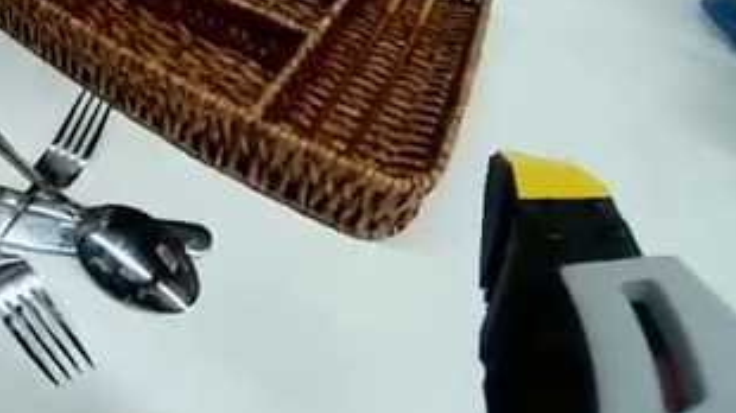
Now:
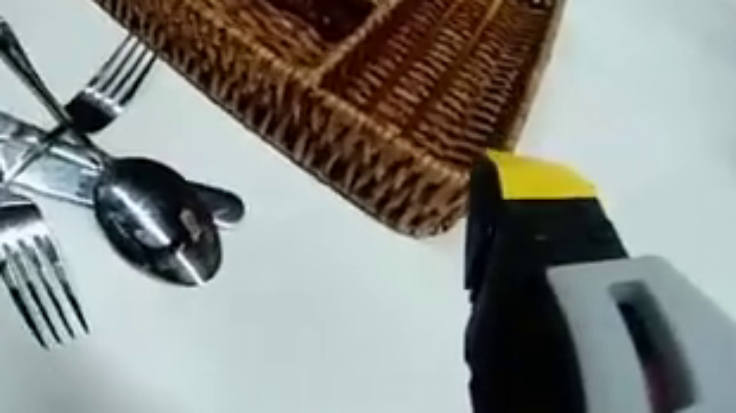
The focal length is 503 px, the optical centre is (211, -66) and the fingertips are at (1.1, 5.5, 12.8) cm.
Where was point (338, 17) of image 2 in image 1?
[273, 48]
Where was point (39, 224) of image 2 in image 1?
[32, 278]
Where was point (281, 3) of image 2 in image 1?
[219, 40]
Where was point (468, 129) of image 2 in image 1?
[412, 133]
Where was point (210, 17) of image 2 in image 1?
[153, 67]
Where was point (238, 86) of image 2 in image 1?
[189, 125]
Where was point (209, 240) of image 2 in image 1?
[186, 269]
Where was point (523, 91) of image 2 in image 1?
[457, 93]
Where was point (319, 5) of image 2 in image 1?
[255, 38]
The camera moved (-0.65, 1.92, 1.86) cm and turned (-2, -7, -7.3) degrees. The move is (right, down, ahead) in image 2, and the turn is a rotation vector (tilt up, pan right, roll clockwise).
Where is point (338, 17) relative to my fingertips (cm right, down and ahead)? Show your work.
Same point in image 1: (273, 48)
Lens distortion: small
Corrected for the turn = (273, 48) rotated by (2, 7, 7.3) degrees = (322, 43)
Shift in y = 43 - 17 = 26 px
Pixels from centre = 43 - (-66) = 109 px
Depth = (focal length * move down - pixels from centre * move ahead) / shift = (503 * 1.92 - 109 * 1.86) / 26 = (965.76 - 202.74) / 26 = 763.02 / 26 = 29.3 cm
Right of the camera ≈ 7.6 cm
Down from the camera ≈ 5.0 cm
From the fingertips = (right, down, depth) - fingertips = (7.6, 5.0, 29.3) - (1.1, 5.5, 12.8) = (6.5, -0.5, 16.5) cm
Would closing now pinch that exact spot? no
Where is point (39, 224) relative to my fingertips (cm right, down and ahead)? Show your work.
Same point in image 1: (32, 278)
Lens distortion: too large to triangulate
Depth by eye ≈ 18.0 cm
Right of the camera ≈ -7.4 cm
Down from the camera ≈ 12.5 cm
From the fingertips = (right, down, depth) - fingertips = (-7.4, 12.5, 18.0) - (1.1, 5.5, 12.8) = (-8.5, 7.0, 5.2) cm
Would closing now pinch that exact spot? no
